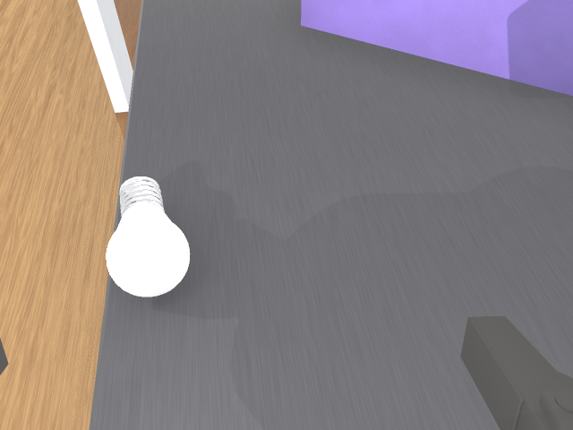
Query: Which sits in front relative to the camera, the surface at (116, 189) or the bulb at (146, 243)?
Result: The bulb at (146, 243) is in front.
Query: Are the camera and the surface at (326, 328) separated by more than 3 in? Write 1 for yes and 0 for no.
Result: 1
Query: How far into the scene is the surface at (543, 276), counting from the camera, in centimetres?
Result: About 18.4 cm.
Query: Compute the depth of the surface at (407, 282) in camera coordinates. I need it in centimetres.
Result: That's 18.1 cm.
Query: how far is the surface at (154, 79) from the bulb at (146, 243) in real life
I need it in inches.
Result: Straight line: 6.0 in.
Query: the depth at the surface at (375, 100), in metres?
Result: Maybe 0.261 m.
